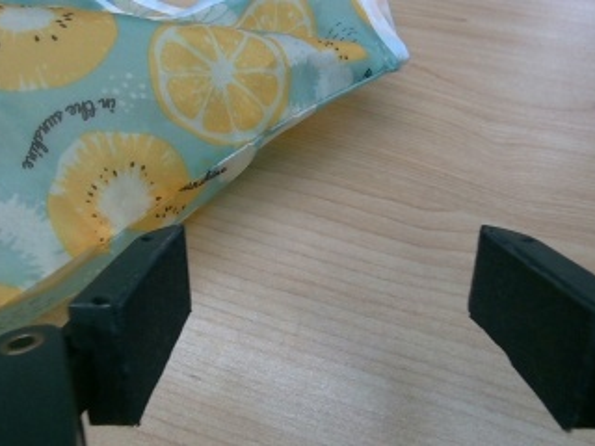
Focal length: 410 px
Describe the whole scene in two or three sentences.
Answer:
A light wood-grain surface fills most of the view, with two black gripper fingers reaching in from the left and right edges. At the upper left lies a pale blue-green fabric or plastic item, which looks like a bag, printed with yellow fruit slices and some dark lettering. It has white trim along its top edge.
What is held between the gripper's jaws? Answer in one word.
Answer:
Nothing
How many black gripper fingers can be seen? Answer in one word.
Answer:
Two
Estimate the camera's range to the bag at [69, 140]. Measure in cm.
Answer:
14.2 centimeters.
